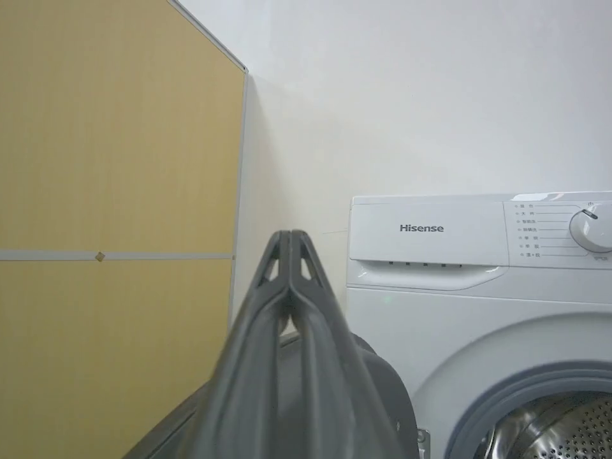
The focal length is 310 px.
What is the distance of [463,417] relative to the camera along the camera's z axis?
0.404 metres

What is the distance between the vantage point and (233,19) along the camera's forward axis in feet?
3.621

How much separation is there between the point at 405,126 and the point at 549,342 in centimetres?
67.3

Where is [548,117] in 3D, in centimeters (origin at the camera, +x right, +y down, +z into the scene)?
(61.2, -28.3, 77.7)

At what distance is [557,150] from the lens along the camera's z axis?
76.7 centimetres

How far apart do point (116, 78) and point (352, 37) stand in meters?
0.696

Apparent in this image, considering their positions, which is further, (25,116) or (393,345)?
(25,116)

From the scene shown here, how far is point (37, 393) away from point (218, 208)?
62.3cm

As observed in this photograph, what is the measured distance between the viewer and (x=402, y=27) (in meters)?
0.910

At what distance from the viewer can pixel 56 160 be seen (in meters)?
0.545

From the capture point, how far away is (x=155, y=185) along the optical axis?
759 millimetres

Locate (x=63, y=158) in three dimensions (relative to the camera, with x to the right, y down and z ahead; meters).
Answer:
(-0.455, -0.133, 0.557)

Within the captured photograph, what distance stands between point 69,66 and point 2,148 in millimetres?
200

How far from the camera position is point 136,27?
67.1 cm

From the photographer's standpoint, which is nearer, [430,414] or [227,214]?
[430,414]

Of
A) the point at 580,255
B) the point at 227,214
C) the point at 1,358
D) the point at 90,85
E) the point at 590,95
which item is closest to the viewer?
the point at 580,255

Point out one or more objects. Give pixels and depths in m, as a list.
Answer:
- yellow panel wall (62, 191): 0.560 m

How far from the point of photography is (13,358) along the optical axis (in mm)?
503
